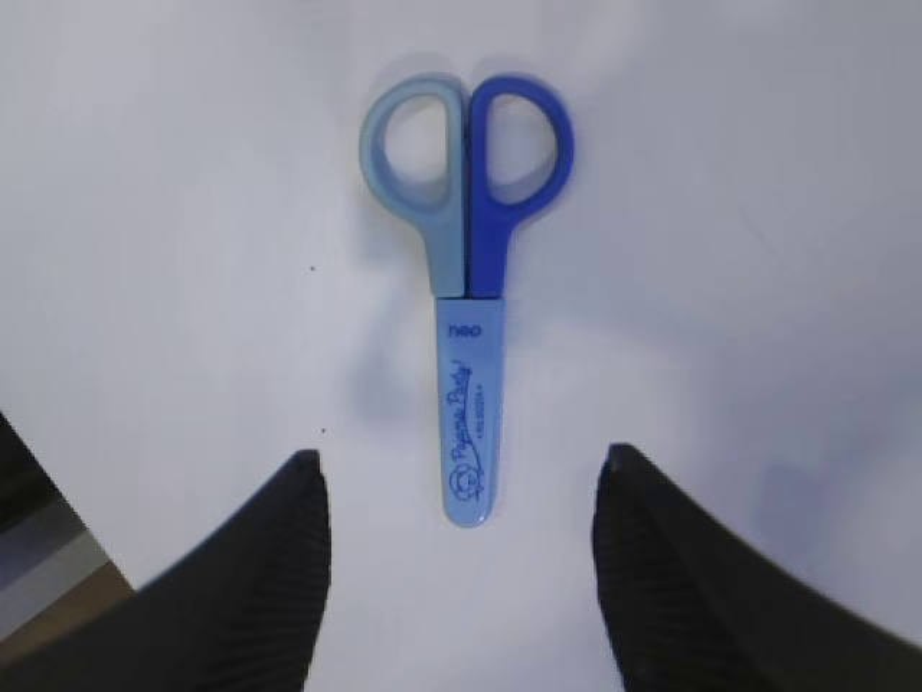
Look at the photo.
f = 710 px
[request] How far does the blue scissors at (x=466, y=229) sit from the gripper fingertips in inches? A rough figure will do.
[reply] Around 3 inches, I'd say.
